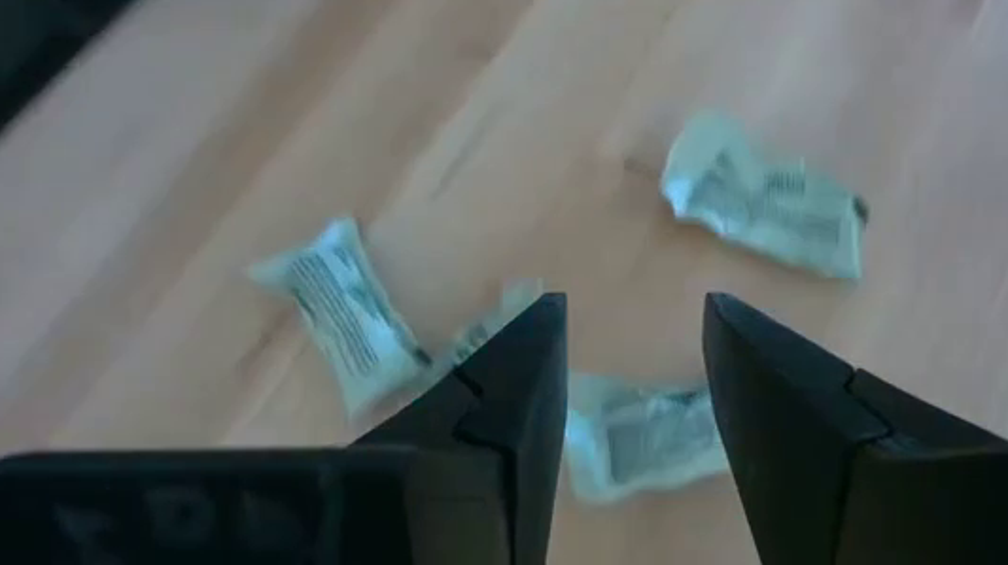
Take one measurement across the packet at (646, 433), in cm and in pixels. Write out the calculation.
Real size ≈ 2.3 cm
Endpoints: (643, 490), (650, 388)
Size in the image = √((650 - 643)² + (490 - 388)²) = 102 px
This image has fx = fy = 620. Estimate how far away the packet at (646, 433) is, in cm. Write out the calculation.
Depth = focal length × real size / size in the image = 620 × 2.3 / 102 = 14.0 cm
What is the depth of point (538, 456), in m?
0.08
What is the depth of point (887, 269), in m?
0.16
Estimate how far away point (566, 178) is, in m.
0.18
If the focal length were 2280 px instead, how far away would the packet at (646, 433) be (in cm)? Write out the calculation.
Depth = focal length × real size / size in the image = 2280 × 2.3 / 102 = 51.4 cm
